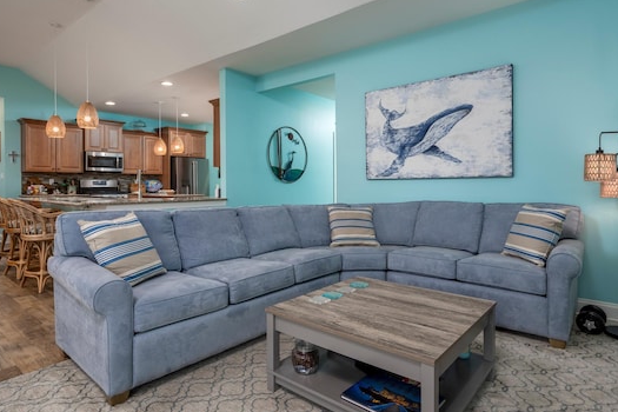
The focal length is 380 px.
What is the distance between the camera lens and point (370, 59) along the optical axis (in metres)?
4.23

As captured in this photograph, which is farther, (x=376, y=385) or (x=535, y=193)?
(x=535, y=193)

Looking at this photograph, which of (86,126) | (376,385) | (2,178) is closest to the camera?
(376,385)

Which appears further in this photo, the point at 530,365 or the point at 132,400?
the point at 530,365

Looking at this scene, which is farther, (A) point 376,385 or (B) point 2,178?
(B) point 2,178

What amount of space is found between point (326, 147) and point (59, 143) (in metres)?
4.88

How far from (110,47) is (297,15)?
2984 mm

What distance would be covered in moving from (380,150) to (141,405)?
326 centimetres

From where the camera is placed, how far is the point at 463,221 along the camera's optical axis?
3.35 meters

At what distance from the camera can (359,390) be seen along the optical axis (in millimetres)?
1735

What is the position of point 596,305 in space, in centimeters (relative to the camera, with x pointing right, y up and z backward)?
(227, -78, -305)

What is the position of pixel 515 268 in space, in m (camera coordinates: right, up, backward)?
(1.40, -0.43, -2.61)

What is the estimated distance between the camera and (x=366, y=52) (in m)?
4.25

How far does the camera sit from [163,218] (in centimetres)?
271

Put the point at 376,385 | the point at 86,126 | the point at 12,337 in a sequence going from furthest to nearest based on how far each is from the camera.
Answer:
the point at 86,126
the point at 12,337
the point at 376,385

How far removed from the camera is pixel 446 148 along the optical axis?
372cm

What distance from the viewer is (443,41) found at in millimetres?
3700

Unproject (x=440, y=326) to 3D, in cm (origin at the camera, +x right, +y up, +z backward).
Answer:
(58, -53, -170)

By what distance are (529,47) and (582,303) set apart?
7.15 feet

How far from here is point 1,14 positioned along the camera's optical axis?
14.9 feet

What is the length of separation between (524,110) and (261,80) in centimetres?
318

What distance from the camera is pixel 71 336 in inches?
83.7

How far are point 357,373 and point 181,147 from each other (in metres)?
5.54
